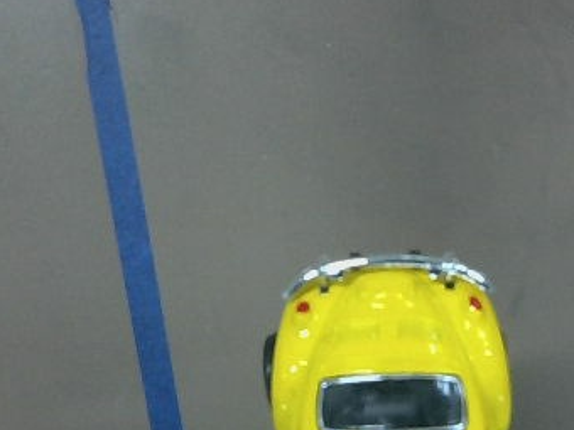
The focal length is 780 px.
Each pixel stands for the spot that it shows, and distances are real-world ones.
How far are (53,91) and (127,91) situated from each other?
0.022m

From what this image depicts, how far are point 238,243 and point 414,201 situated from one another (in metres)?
0.056

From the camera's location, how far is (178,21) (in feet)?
0.776

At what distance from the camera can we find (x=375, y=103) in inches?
9.29

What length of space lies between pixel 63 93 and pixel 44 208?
0.035m

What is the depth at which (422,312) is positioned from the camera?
0.507 feet

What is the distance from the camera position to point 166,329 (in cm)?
24.6

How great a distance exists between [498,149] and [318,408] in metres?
0.121

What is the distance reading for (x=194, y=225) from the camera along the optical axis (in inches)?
9.55

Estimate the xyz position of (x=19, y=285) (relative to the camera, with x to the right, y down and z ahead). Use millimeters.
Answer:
(-82, 22, 247)

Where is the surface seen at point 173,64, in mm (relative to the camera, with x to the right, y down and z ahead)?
(-34, -45, 238)

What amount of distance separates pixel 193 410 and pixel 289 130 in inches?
3.69

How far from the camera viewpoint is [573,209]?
23.6 cm

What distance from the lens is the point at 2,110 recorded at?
0.242 meters

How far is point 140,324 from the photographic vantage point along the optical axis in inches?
9.70

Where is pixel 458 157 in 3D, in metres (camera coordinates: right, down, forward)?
(0.052, -0.018, 0.236)

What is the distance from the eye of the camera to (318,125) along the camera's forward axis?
0.237 meters

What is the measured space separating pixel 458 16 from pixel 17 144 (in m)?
0.137
